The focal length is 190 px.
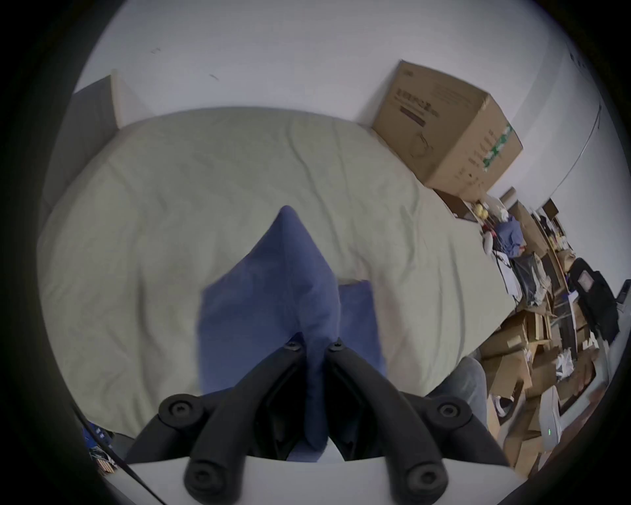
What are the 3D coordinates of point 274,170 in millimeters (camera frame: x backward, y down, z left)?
(-426, -206, 102)

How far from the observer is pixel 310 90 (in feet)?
2.336

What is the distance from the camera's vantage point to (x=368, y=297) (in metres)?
0.301

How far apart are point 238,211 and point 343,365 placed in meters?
0.330

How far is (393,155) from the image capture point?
0.735m

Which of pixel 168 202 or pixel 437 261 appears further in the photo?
pixel 437 261

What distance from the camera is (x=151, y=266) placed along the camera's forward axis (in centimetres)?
22.6

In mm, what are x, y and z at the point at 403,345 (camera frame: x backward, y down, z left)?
(-274, 158, -151)

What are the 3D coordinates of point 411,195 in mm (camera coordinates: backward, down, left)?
(-553, -192, -319)

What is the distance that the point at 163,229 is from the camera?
26.5 centimetres

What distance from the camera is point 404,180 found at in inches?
23.78

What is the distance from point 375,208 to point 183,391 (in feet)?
1.716

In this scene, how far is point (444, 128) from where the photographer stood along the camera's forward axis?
502 mm

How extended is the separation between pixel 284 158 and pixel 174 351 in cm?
49.6

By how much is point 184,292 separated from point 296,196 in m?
0.289

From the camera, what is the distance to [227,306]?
227mm

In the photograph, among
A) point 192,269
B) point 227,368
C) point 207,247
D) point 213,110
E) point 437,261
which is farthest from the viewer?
point 213,110

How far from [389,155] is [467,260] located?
54.4cm

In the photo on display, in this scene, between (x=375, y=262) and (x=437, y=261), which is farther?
(x=437, y=261)

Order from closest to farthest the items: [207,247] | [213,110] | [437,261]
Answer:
[207,247]
[437,261]
[213,110]

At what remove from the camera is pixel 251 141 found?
487 mm

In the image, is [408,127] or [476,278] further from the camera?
[408,127]

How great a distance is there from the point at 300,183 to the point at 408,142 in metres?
0.639
